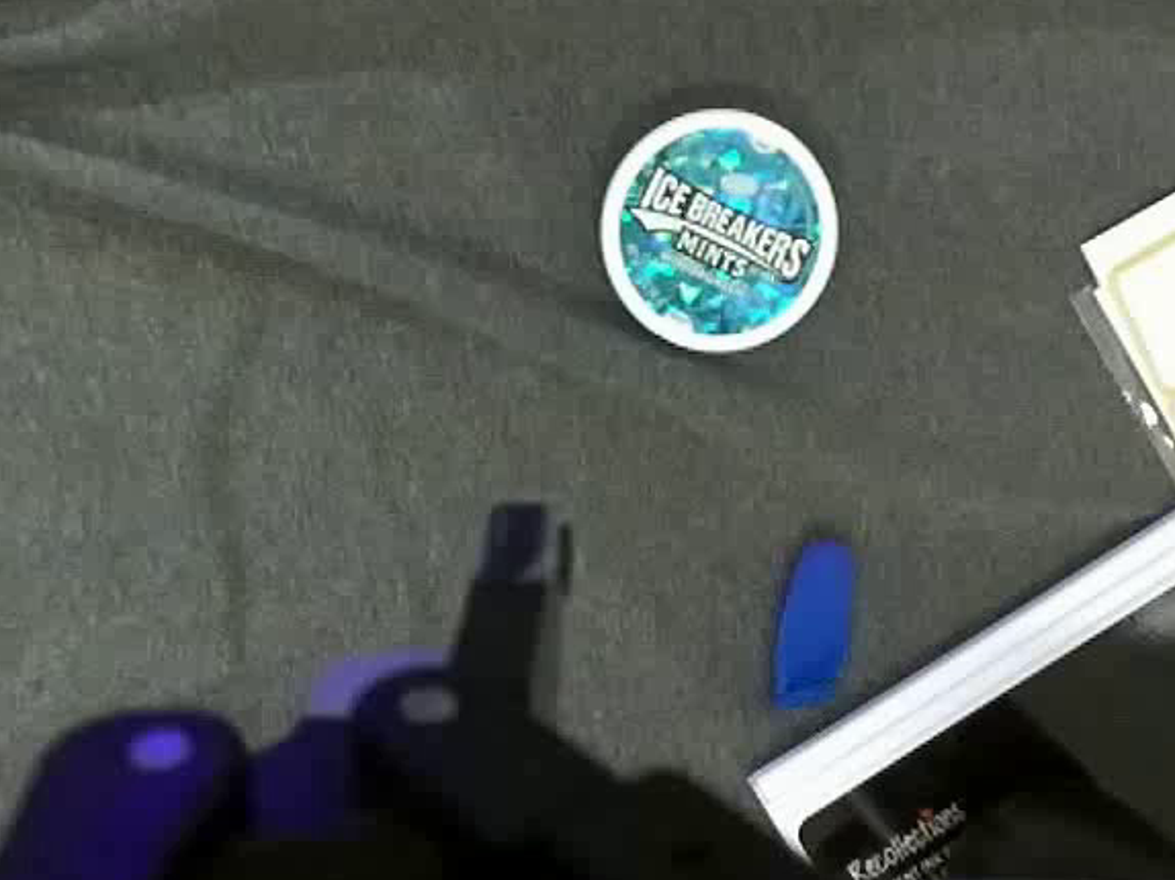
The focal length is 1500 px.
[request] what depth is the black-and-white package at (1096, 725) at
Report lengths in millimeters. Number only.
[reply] 526
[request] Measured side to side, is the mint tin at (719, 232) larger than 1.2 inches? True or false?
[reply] True.
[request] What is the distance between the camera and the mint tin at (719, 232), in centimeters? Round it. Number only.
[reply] 48
